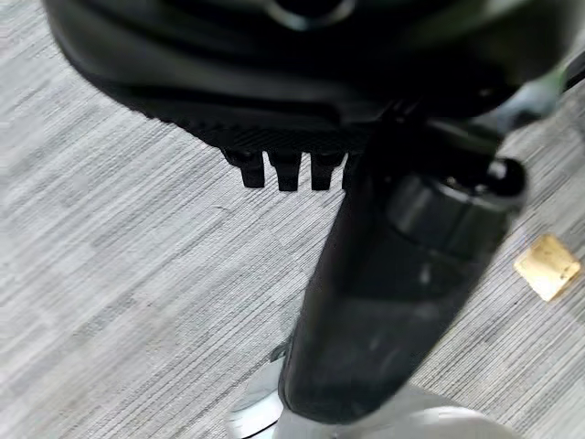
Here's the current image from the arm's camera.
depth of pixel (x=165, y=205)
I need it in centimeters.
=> Roughly 59.8 cm.
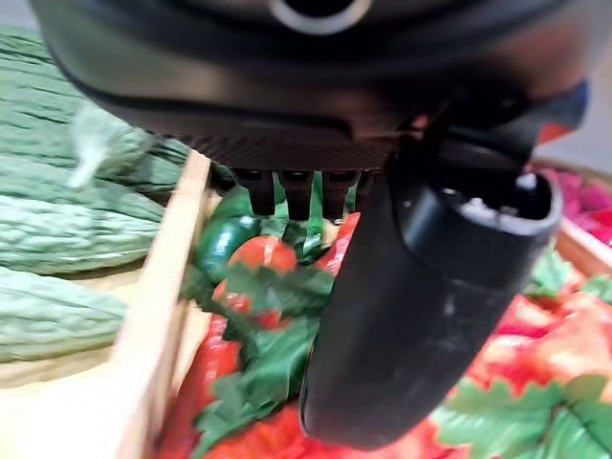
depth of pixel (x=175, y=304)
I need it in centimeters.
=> Roughly 13.0 cm.
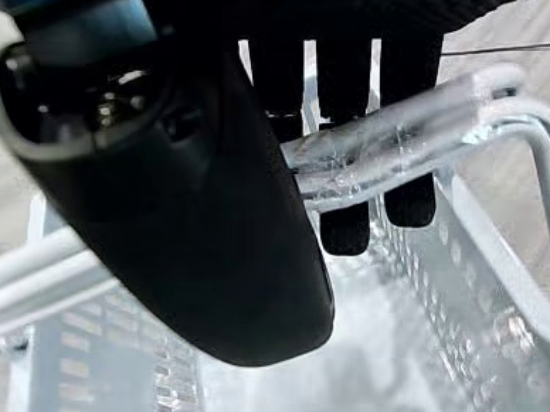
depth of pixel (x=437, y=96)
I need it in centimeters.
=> Roughly 9.8 cm.
